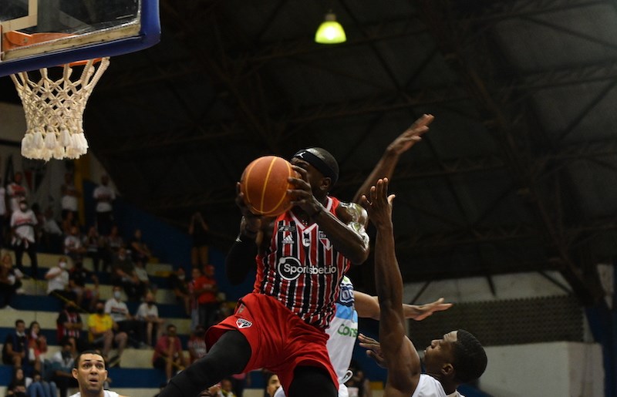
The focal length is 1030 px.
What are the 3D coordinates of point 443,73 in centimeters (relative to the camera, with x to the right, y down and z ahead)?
(245, -226, 1855)

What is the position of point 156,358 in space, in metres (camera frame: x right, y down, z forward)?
(-2.59, 2.73, 17.55)

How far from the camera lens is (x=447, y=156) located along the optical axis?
65.6 ft

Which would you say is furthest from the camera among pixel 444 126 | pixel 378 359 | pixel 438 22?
pixel 444 126

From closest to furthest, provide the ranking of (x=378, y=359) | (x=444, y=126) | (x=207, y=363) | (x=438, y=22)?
(x=207, y=363) < (x=378, y=359) < (x=438, y=22) < (x=444, y=126)

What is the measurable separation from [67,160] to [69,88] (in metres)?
14.1

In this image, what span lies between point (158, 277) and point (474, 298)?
668 cm

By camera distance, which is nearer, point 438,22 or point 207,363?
point 207,363

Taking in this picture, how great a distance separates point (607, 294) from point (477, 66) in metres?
6.61

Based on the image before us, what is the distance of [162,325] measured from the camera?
61.9 ft

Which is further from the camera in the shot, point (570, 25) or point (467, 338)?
point (570, 25)

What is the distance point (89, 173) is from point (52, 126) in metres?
14.6

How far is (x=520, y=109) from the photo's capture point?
1853 cm

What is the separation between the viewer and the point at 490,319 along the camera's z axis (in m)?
21.5

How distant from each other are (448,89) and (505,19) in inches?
73.3

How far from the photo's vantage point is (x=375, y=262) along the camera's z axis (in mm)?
5172

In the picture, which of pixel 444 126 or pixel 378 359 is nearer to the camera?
pixel 378 359

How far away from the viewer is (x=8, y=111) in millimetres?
21047

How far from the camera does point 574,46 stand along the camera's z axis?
1744 centimetres

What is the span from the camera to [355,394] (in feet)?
52.7

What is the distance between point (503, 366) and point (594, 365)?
6.11ft

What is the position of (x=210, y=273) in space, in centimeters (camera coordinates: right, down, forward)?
(-190, 146, 2000)

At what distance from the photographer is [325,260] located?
5.31m
